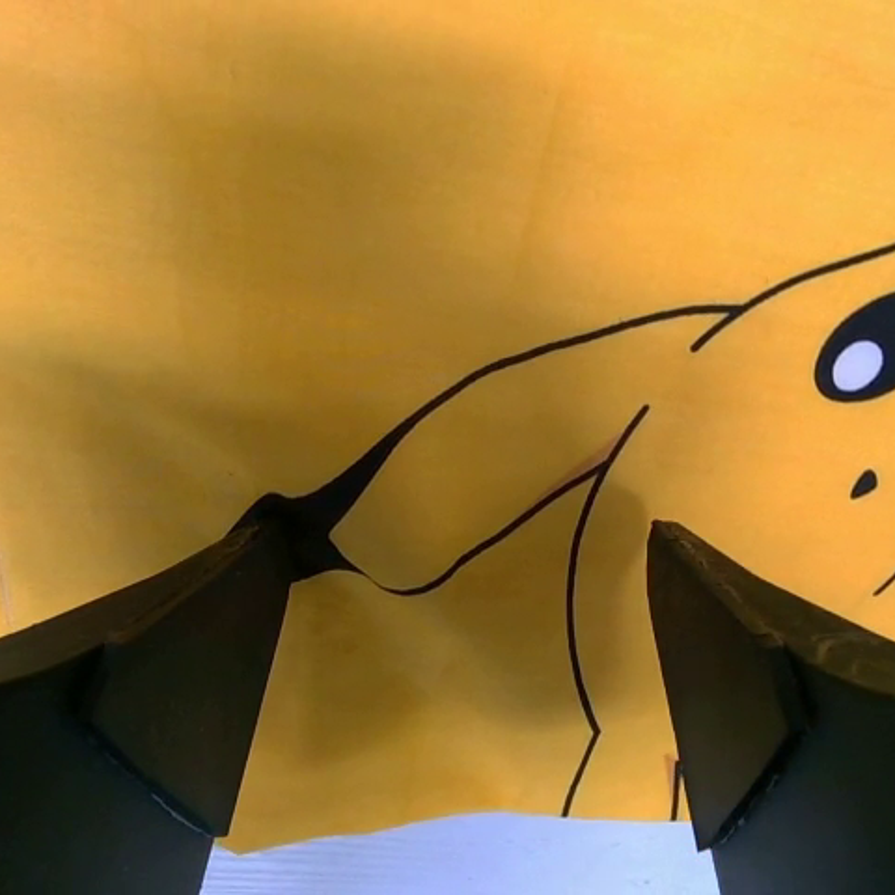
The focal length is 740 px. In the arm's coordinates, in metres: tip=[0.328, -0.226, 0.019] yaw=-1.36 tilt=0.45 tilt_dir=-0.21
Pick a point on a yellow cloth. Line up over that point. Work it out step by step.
Yellow cloth: pixel (217, 234)
Where the gripper would land: (462, 527)
Offset right in the picture ≈ -0.039 m
Offset up in the picture ≈ 0.062 m
Picture right, in the arm's axes = (cos(yaw), sin(yaw)) = (cos(-1.36), sin(-1.36)) = (0.209, -0.978)
Picture up, in the arm's axes = (-sin(yaw), cos(yaw)) = (0.978, 0.209)
Move = offset right × picture right + offset up × picture up = -0.039 × (0.209, -0.978) + 0.062 × (0.978, 0.209) = (0.052, 0.051) m
New position = tip + move = (0.328, -0.226) + (0.052, 0.051) = (0.380, -0.175) m
Distance to move = √(0.052² + 0.051²) = 0.073 m
Lined up before moving (within 0.02 m)? 0.073 ≥ 0.02, so no
